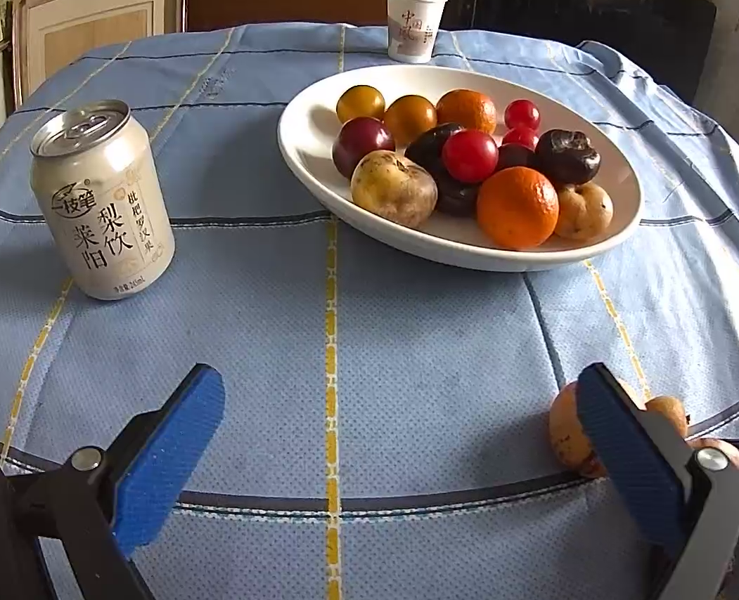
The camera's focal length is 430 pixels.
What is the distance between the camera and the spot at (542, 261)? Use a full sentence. By my estimate, the spot at (542, 261) is 19.5 cm from the camera.
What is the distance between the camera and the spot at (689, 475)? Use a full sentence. By my estimate, the spot at (689, 475) is 6.1 cm from the camera.
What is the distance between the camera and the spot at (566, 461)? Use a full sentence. By my estimate, the spot at (566, 461) is 15.6 cm from the camera.
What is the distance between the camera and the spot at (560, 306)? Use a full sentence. By my estimate, the spot at (560, 306) is 22.3 cm from the camera.
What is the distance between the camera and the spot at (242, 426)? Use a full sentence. By my estimate, the spot at (242, 426) is 17.3 cm from the camera.
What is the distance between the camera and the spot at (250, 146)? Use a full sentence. By my estimate, the spot at (250, 146) is 31.0 cm from the camera.
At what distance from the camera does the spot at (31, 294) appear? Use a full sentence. The distance between the camera and the spot at (31, 294) comes out to 20.1 cm.
